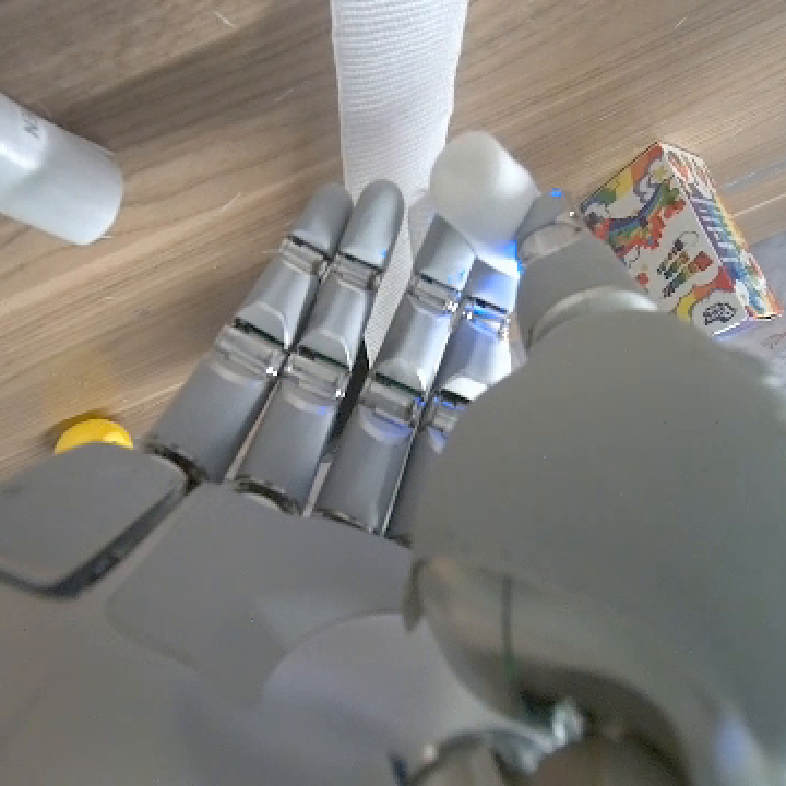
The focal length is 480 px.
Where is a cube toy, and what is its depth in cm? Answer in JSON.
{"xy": [671, 230], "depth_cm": 32.7}
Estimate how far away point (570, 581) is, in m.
0.05
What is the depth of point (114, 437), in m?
0.39
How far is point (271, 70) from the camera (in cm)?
17.6
